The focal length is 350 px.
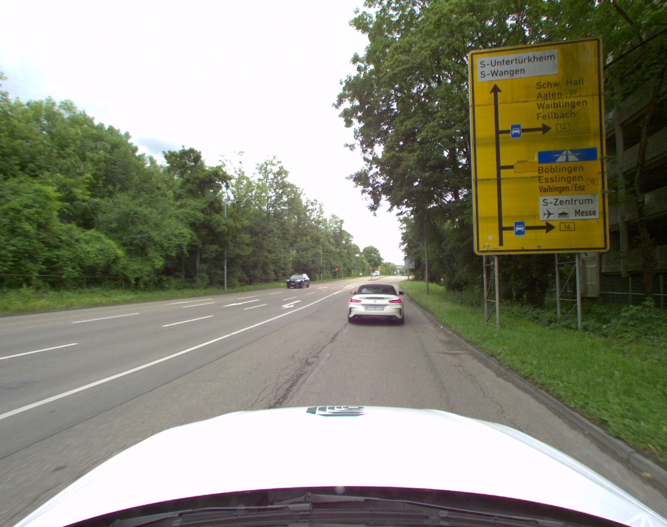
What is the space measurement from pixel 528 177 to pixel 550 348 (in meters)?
5.25

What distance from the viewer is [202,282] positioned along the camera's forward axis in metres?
26.7

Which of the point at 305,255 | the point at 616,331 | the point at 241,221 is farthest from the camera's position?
the point at 305,255

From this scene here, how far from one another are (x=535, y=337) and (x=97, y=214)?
22.9 m

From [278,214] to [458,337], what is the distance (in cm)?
3077

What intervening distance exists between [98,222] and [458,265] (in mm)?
20679

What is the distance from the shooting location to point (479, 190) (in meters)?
9.51

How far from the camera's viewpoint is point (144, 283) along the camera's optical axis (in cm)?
2269

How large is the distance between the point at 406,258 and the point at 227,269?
41639 mm

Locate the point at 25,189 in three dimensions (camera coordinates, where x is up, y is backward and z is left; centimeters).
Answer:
(326, -1570, 1380)

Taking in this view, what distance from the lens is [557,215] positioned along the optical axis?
9165 mm

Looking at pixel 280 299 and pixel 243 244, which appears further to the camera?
pixel 243 244

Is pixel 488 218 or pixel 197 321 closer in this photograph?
pixel 488 218

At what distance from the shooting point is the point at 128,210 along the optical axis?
20738mm

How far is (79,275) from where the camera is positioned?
18.0 m

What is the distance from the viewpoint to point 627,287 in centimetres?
2260

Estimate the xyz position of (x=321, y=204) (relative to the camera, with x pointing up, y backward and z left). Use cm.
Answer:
(1005, -6153, 204)

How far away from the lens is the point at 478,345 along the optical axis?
23.6ft

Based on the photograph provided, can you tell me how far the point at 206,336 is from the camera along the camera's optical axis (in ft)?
29.1

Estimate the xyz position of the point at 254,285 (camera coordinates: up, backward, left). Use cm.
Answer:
(-231, -3715, 843)

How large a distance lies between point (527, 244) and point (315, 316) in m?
7.66

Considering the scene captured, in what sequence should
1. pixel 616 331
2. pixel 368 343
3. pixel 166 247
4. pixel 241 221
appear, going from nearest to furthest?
pixel 368 343 < pixel 616 331 < pixel 166 247 < pixel 241 221

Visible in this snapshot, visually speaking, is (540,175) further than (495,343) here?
Yes
